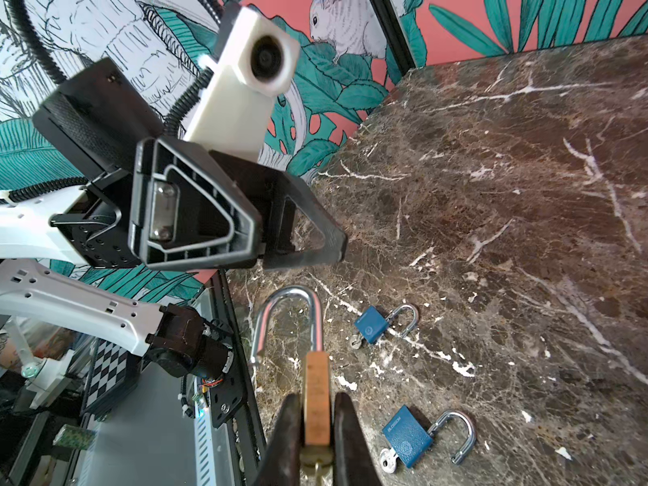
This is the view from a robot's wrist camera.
> What's the camera-distance offset of the spot at pixel x=87, y=406 beyond the spot at pixel x=560, y=188?
The gap is 30.2 centimeters.
> Report the depth value at the spot at pixel x=557, y=304.
The camera is 26.3 centimeters from the spot at pixel x=557, y=304.
> What's the depth to the spot at pixel x=488, y=95?
I'd estimate 49.3 centimeters.
> What's the distance from my viewpoint to the spot at pixel x=325, y=62?
68.7 centimeters from the camera.
> How far do you reckon the spot at pixel x=182, y=386 is from the spot at pixel x=560, y=188?
Best guess: 66.7 centimeters.
> What's the depth of the spot at pixel x=599, y=34 in this frame?
That's 44.2 centimeters.
> How far from the camera would you say the spot at pixel x=182, y=386 is?
51.7 centimeters or so.
